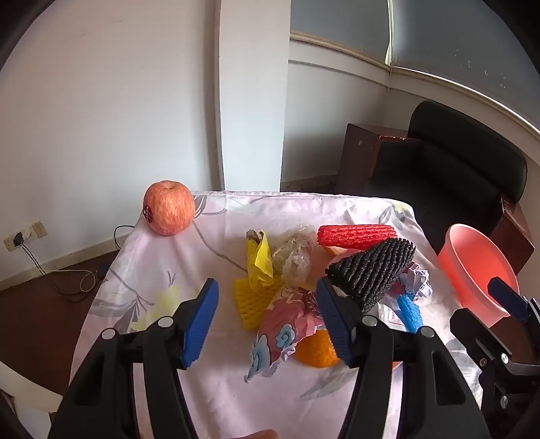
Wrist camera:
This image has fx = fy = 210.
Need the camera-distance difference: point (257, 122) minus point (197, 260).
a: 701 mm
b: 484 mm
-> b
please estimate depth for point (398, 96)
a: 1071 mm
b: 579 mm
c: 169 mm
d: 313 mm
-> a
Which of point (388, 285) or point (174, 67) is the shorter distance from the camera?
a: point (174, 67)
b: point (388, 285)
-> b
